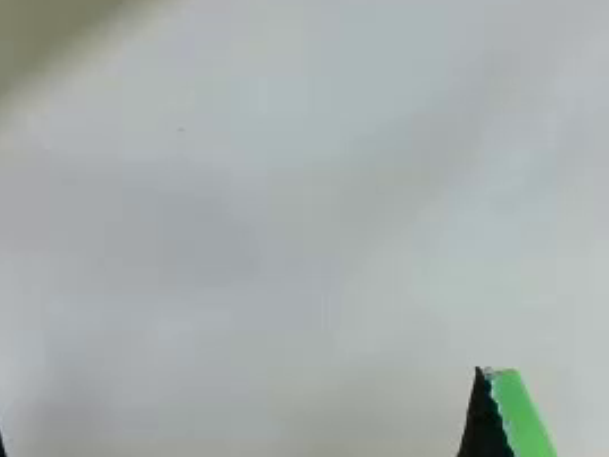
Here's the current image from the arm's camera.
> What's the length of the vector from point (x=417, y=410) to point (x=123, y=87)? I need it in millimetres. Roughly is fine.
My estimate is 129 millimetres.
> Estimate the true distance between point (x=78, y=358) and point (x=440, y=109). I need it in millimetres. Roughly is fine.
They're about 129 millimetres apart.
> Tell me the distance from the viewpoint to point (x=440, y=109). I need it in millimetres. Roughly is fine.
237 millimetres from the camera.
> what is distance of point (x=607, y=114) to the camera
I need it in millimetres. Roughly is fine.
Roughly 236 millimetres.
> Point (x=336, y=322) from point (x=376, y=424), distance? I need it in millimetres. Roughly is fine.
32 millimetres
